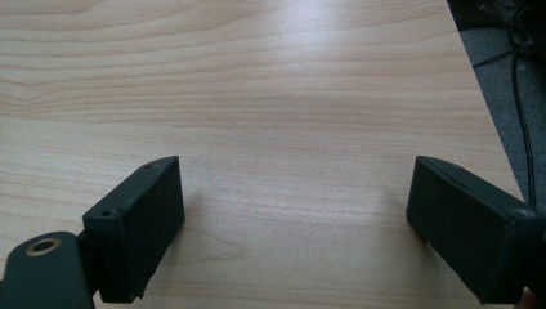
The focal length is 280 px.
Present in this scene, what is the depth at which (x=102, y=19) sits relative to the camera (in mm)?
153

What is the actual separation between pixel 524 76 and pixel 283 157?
4.755 ft

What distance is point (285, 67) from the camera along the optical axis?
0.446ft

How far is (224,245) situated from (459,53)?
5.75 inches

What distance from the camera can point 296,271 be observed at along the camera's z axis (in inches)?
3.64

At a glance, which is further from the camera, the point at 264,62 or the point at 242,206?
the point at 264,62

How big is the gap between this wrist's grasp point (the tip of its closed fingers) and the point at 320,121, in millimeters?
27

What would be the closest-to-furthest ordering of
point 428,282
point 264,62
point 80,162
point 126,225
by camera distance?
1. point 126,225
2. point 428,282
3. point 80,162
4. point 264,62

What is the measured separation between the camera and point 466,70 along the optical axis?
0.136 meters

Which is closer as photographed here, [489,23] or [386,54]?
[386,54]

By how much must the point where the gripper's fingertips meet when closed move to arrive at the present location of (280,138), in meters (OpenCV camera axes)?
(-0.006, -0.015, 0.004)

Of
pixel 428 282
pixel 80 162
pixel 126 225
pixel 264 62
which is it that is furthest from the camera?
pixel 264 62

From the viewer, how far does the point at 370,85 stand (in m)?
0.131

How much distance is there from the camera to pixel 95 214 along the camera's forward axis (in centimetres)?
6.0

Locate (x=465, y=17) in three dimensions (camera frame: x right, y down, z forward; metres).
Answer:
(0.889, -0.633, 1.272)

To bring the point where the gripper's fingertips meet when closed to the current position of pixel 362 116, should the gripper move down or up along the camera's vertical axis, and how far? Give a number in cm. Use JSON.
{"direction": "up", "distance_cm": 2.5}

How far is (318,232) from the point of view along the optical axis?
0.323ft

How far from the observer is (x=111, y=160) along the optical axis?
0.366ft

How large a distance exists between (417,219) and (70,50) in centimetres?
17.6

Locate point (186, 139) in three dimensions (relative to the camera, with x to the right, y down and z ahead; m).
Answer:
(-0.036, -0.006, 0.116)

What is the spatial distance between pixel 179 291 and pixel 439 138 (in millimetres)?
116

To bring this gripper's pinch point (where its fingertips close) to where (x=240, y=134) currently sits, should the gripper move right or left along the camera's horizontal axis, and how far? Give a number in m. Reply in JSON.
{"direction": "left", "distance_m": 0.022}

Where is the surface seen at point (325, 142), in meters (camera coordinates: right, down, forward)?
(0.022, -0.005, 0.116)

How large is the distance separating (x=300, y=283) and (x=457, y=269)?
0.045 meters

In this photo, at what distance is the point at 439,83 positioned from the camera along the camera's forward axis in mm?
132

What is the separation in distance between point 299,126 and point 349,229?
46mm

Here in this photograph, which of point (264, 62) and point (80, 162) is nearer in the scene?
point (80, 162)
